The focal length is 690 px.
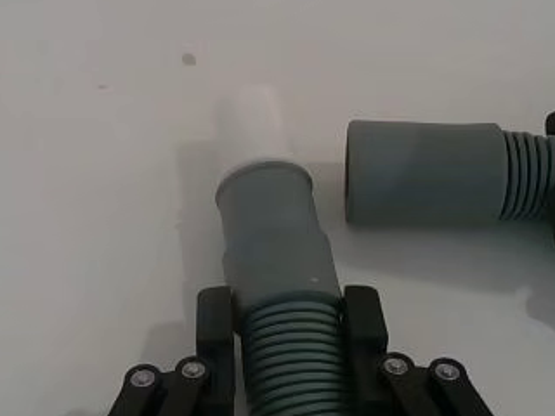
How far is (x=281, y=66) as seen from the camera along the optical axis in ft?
0.605

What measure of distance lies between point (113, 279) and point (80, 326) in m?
0.012

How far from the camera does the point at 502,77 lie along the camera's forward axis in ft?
0.633

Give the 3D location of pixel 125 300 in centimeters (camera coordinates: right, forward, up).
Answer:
(-3.3, 14.6, -2.0)

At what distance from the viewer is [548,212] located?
5.89 inches

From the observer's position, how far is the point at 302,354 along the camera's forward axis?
0.425 ft

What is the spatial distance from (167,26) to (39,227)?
0.071 meters

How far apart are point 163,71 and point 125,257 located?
56mm

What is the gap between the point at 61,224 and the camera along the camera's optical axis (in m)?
0.155

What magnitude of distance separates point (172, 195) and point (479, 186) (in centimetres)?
7.0

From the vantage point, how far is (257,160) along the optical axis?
0.155m

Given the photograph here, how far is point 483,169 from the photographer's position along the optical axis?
0.146 m

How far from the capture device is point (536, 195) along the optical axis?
148mm

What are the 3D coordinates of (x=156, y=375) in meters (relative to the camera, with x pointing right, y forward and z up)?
(-0.022, 0.126, -0.031)

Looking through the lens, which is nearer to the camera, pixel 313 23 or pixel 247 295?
pixel 247 295

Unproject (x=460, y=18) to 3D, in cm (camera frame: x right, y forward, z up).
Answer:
(5.5, 20.6, 5.7)

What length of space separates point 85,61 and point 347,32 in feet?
0.241

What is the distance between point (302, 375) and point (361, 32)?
10.9cm

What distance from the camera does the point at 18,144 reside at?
0.166 m
